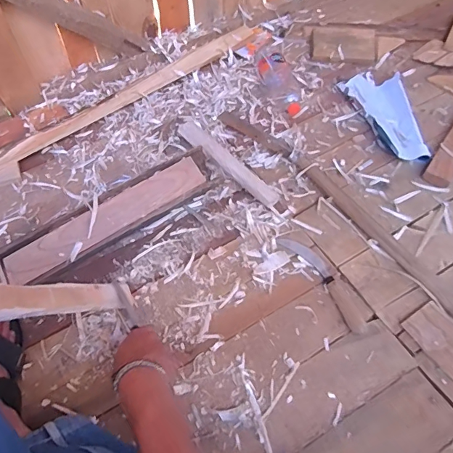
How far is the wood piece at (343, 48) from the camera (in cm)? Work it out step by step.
Edge pixels: (309, 44), (376, 46)
Physical size ≈ 17.0 cm
Apparent size = sqrt((376 - 309)^2 + (46 - 44)^2) = 67 px
Focal length ≈ 420 px
Distance = focal length * physical size / apparent size = 420 * 17.0 / 67 = 106.6 cm
